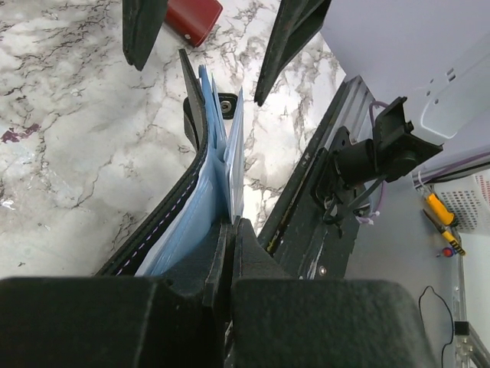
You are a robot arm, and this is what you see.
- Which one is less deep in the scene, pixel (321, 147) or pixel (416, 130)? Answer in JSON.
- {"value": "pixel (416, 130)"}
- How much distance separates the camera from pixel (339, 121)? (Unit: metres) Answer in JSON.
- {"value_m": 0.557}
- I'm wondering how far pixel (339, 121) is from pixel (300, 148). (Unit: metres) Answer in JSON.
- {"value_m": 0.162}
- Which of the two, pixel (300, 148) or pixel (449, 286), is further from the camera? Answer in JSON.
- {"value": "pixel (449, 286)"}
